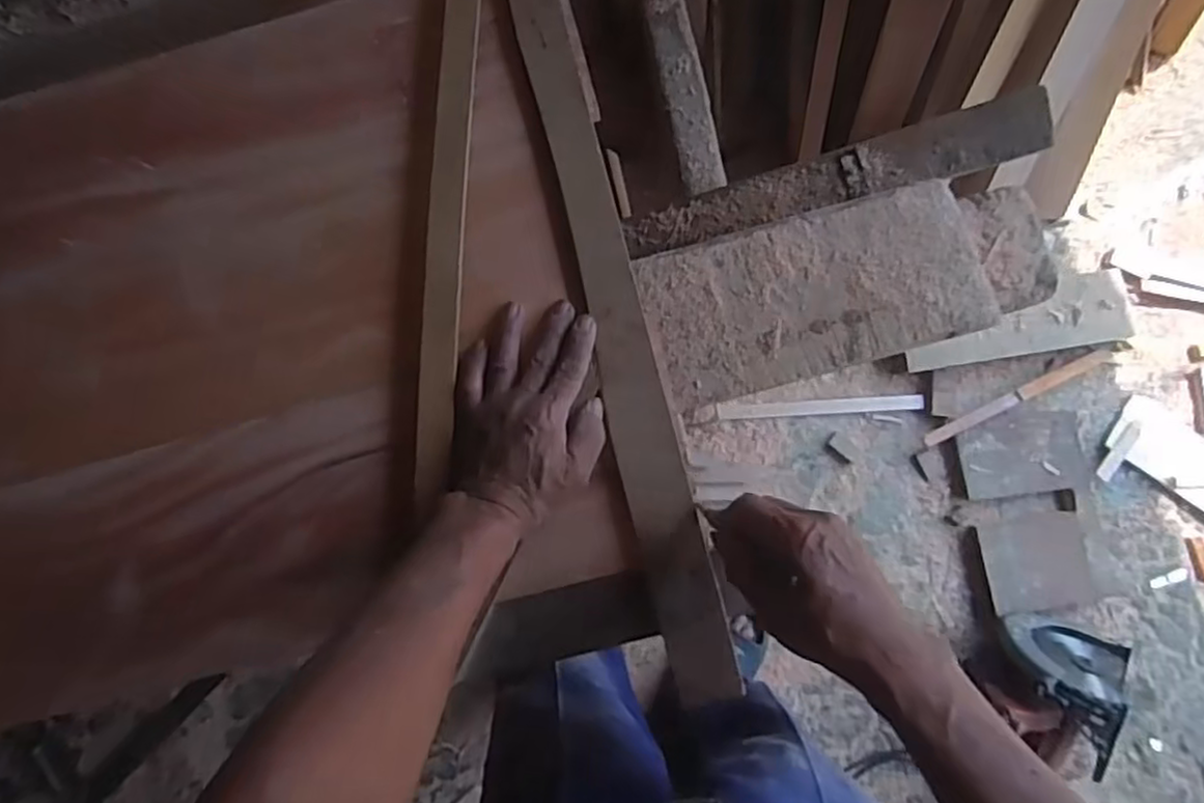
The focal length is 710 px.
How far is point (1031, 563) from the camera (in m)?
1.17
